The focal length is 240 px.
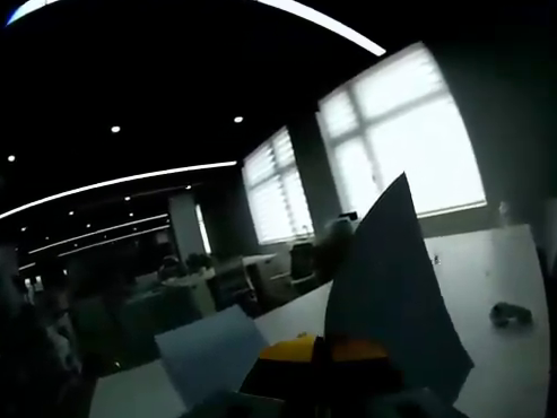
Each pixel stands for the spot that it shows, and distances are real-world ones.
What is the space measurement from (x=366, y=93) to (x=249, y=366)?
9.724 feet

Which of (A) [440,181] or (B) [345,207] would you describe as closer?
(A) [440,181]

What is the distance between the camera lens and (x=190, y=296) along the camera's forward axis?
1.183 m

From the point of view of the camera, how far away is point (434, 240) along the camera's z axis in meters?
1.589

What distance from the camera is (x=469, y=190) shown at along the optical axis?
1745 mm

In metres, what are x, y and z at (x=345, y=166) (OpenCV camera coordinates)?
(0.864, -0.565, 3.041)

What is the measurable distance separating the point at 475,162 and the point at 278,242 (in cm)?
373.7

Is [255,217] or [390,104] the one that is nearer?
[390,104]

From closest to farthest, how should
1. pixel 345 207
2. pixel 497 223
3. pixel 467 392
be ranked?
1. pixel 467 392
2. pixel 497 223
3. pixel 345 207

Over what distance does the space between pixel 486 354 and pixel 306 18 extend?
2169 mm

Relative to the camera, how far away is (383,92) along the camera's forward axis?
2.344m

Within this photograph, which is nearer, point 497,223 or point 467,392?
point 467,392

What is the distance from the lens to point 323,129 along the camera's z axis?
323.8 cm

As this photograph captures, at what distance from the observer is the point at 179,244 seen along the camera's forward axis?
5.289 m

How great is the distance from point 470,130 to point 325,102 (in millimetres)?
2009

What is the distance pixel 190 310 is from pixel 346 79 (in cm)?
302.2

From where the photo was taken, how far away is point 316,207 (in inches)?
141.67

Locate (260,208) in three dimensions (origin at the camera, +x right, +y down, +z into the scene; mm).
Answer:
(-383, -14, 5091)

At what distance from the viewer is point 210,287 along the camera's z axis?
3.201m

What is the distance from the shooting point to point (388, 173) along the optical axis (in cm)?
252.3

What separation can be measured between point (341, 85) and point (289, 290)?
9.212 feet

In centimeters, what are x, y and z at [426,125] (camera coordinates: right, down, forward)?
(146.9, -88.7, 201.0)

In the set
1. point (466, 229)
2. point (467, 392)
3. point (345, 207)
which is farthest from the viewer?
point (345, 207)
